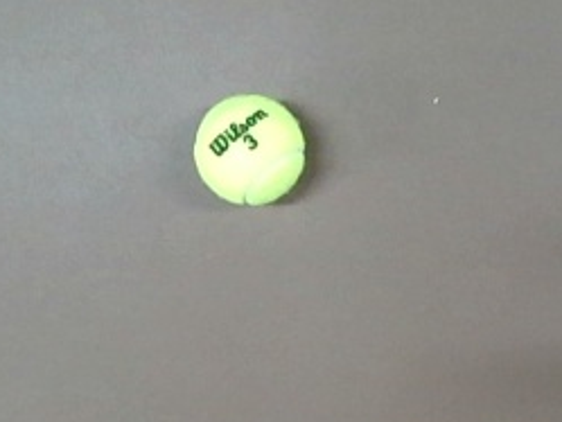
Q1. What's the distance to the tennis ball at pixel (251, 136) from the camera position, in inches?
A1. 20.5 inches

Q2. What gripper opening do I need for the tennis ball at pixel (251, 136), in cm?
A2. 6.6 centimeters

